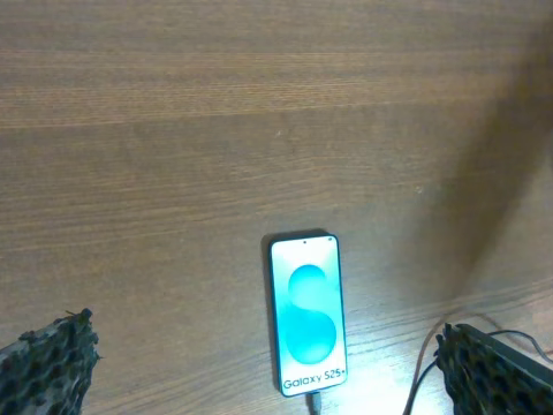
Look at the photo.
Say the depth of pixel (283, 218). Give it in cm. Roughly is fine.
38 centimetres

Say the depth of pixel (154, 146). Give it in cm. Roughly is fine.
34 centimetres

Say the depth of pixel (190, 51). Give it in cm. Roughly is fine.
36 centimetres

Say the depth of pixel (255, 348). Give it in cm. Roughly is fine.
37 centimetres

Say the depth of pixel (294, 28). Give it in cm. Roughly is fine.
39 centimetres

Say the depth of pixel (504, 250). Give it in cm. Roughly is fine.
48 centimetres

